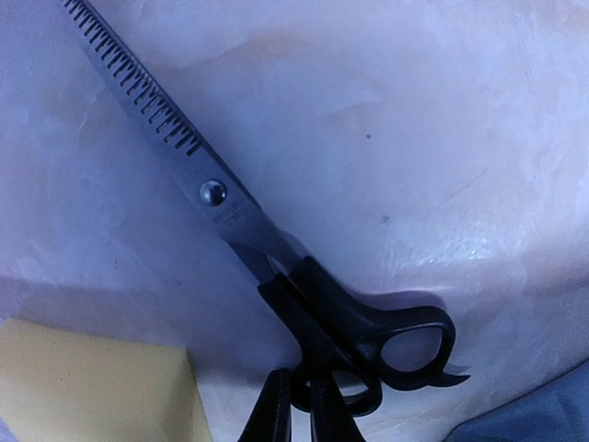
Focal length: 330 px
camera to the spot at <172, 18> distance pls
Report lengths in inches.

Its depth is about 2.4 in.

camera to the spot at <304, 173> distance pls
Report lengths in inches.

Its depth is about 2.9 in.

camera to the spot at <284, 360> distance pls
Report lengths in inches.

Its depth is about 3.6 in.

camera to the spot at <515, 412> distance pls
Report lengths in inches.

Its depth is about 3.8 in.

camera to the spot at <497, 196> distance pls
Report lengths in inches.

Its depth is about 2.9 in.

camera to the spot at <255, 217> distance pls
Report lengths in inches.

Its depth is about 2.9 in.

